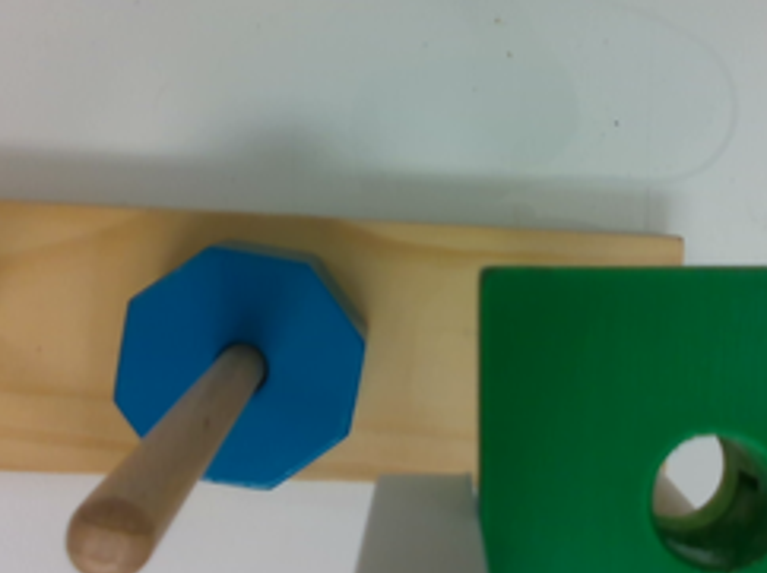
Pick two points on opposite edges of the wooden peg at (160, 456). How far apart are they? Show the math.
Real size ≈ 1.3 cm
Edges: (141, 443), (196, 480)
Size in the image = √((196 − 141)² + (480 − 443)²) = 66 px
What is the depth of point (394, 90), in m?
0.328
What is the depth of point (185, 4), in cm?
32.3
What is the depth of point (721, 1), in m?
0.331
